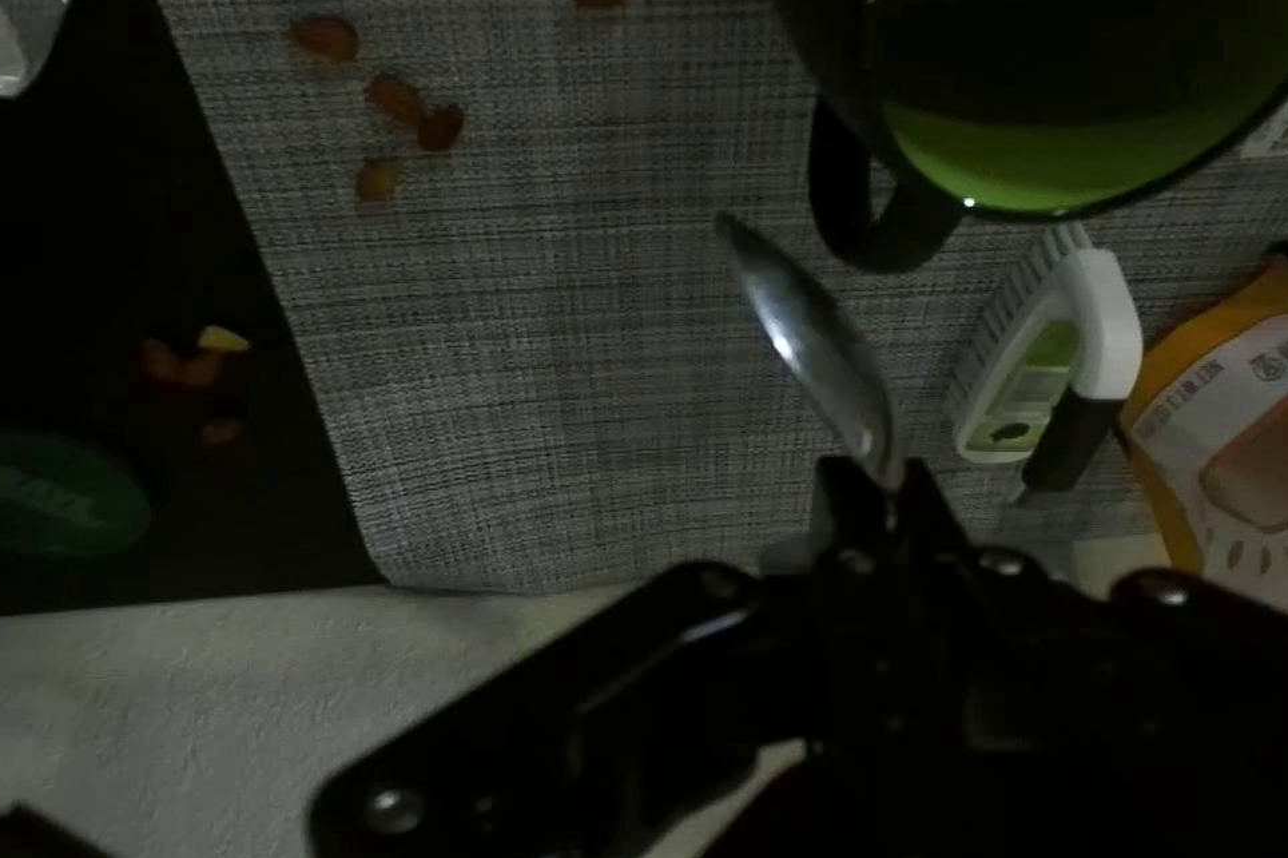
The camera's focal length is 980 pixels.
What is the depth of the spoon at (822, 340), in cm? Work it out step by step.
Actual size ≈ 1.3 cm
Opposite edges: (786, 366), (850, 322)
Size in the image = √((850 - 786)² + (366 - 322)²) = 78 px
Depth = focal length · actual size / size in the image = 980 · 1.3 / 78 = 16.3 cm
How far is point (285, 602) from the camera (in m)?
0.50
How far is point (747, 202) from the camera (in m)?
0.33
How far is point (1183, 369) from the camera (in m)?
0.37
